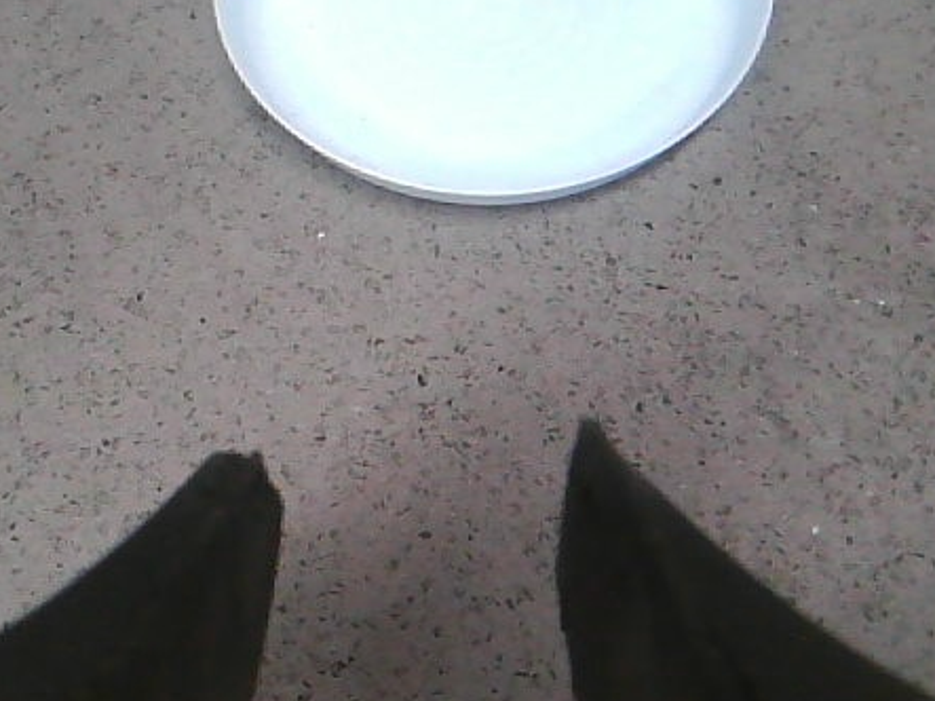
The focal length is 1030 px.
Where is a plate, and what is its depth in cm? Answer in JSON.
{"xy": [482, 15], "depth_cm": 35.4}
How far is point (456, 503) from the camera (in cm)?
27.9
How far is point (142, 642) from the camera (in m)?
0.079
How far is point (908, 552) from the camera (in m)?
0.268
